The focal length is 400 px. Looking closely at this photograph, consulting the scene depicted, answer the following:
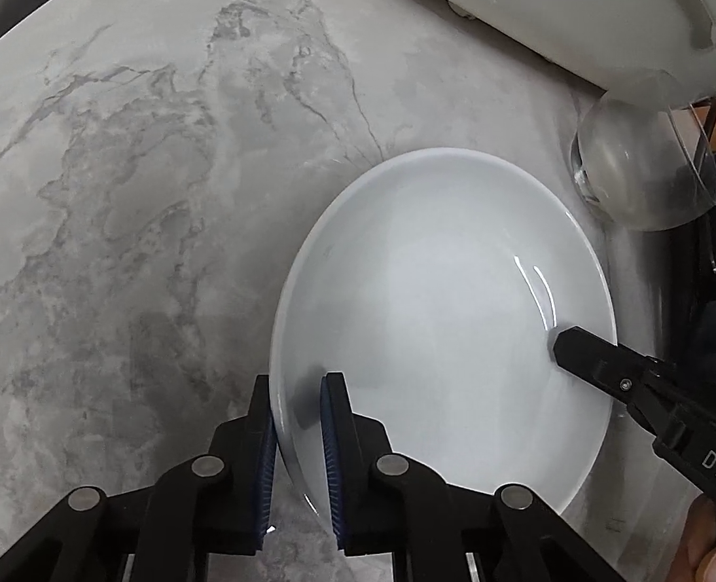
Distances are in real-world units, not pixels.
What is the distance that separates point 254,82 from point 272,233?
69 millimetres

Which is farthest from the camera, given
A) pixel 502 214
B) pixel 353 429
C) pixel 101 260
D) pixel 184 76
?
pixel 502 214

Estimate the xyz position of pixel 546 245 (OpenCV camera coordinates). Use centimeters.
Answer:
(9.1, -2.1, 17.9)

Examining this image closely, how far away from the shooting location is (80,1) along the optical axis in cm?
12.6

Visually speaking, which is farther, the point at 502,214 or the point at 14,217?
the point at 502,214

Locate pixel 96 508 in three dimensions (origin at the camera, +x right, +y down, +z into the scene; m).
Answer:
(-0.047, 0.042, 0.056)

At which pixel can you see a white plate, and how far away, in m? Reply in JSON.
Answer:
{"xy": [442, 324], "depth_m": 0.164}

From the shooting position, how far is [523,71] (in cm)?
21.6

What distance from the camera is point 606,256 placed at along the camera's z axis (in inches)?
8.22

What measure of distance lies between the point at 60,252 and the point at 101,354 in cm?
4.1

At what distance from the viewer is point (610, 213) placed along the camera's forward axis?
210 mm

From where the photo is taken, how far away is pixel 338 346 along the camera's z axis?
0.14m

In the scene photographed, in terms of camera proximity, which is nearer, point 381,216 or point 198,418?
point 198,418

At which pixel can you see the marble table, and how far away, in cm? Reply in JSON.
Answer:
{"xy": [49, 256], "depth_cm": 11.3}

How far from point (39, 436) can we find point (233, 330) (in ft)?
0.27

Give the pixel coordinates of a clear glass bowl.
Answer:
(646,172)

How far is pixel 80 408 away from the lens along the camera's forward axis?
11.0 centimetres

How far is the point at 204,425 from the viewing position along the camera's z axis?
126 millimetres

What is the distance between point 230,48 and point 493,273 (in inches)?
6.15

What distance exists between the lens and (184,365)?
12.7cm
